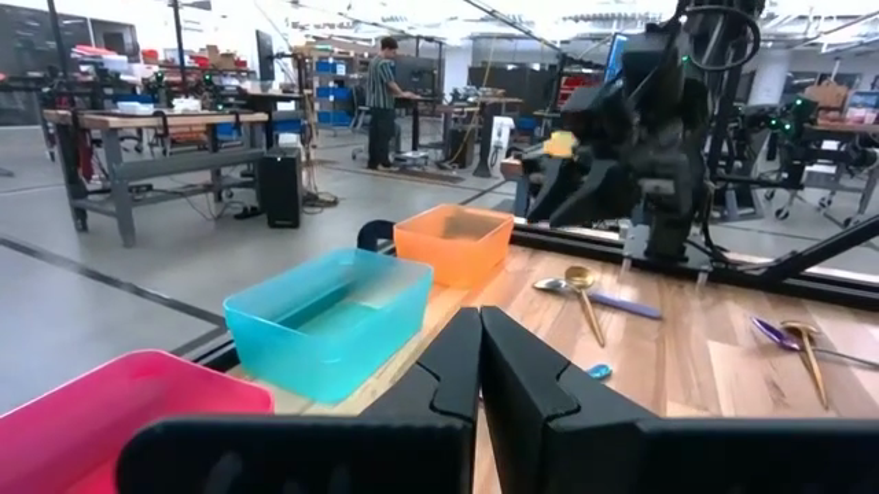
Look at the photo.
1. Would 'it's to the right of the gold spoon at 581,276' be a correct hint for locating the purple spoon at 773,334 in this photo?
yes
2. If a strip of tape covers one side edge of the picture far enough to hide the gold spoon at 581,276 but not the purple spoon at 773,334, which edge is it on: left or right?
left
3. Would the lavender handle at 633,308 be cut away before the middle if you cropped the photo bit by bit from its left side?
no
